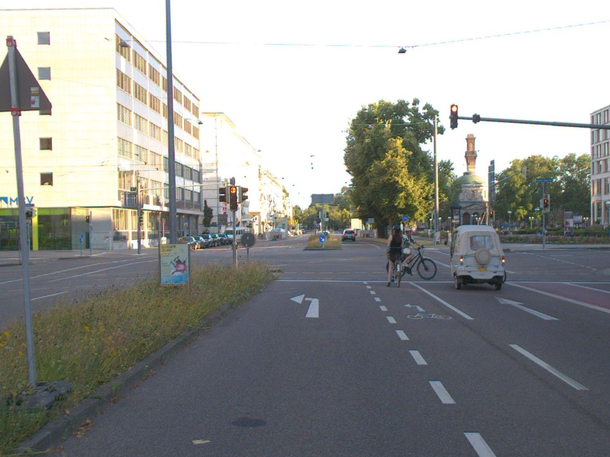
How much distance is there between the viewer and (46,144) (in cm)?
7243

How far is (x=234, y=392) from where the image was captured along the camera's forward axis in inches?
274

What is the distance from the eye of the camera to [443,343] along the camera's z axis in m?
10.1

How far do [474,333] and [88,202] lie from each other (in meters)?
66.3

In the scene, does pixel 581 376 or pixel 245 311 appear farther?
pixel 245 311

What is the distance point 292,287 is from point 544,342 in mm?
10394

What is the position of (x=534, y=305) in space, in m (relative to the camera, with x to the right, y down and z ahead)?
(4.92, 1.58, 15.40)

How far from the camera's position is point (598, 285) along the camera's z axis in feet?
70.4

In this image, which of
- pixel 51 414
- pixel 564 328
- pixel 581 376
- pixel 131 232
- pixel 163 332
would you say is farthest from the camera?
pixel 131 232

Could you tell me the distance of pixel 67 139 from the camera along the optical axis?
72766mm

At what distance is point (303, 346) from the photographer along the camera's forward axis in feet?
32.1

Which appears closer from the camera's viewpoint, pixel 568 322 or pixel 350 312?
pixel 568 322

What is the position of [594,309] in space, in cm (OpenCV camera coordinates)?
(590, 157, 1462)

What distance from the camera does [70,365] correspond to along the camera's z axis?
6846mm

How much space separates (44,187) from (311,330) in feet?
220

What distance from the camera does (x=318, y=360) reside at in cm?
874

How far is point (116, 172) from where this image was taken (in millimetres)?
72671

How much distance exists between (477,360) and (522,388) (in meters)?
1.62

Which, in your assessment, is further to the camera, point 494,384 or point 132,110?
point 132,110

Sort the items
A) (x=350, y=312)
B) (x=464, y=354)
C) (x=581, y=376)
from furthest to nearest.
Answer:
1. (x=350, y=312)
2. (x=464, y=354)
3. (x=581, y=376)

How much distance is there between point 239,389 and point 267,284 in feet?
43.8

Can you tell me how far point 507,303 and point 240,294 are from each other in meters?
5.94

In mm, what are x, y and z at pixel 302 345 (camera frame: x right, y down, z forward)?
(-40, 1514, 9799)
